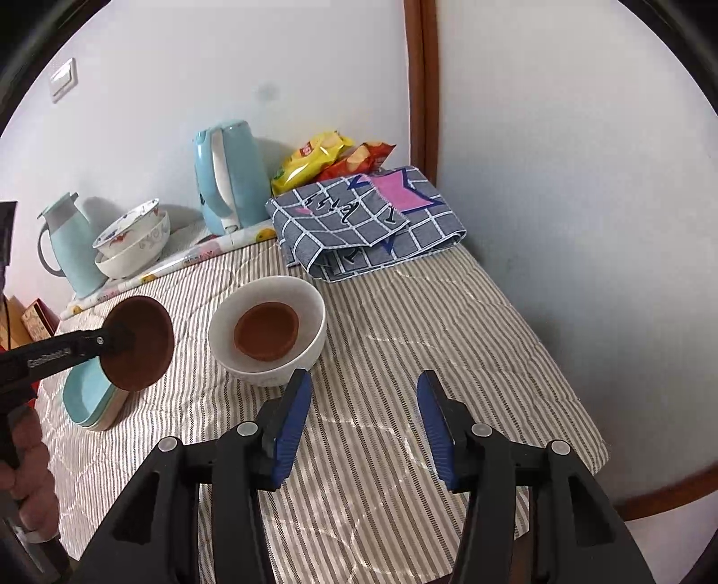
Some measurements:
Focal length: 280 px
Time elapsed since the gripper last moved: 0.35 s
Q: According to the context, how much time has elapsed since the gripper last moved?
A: 0.35 s
Q: Estimate the camera's range to pixel <232, 426>. (in cm) Reply in plain English.
A: Close to 23.7 cm.
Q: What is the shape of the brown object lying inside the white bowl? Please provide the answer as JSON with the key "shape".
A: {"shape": "round"}
Q: How far is pixel <526, 126> from me, looking through this camera? (in cm) Reply in plain English.
A: I'd say 30.3 cm.
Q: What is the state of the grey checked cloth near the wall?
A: Folded
Q: Estimate the distance between the camera and the striped table seen at <404, 315>. (in cm) Reply in plain English.
A: Roughly 32.6 cm.
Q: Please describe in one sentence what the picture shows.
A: A black two-fingered gripper is positioned over a table with a striped cover that holds bowls, light-blue jugs, snack packets and a patterned cloth, while a hand at the left holds a tool with a round brown end.
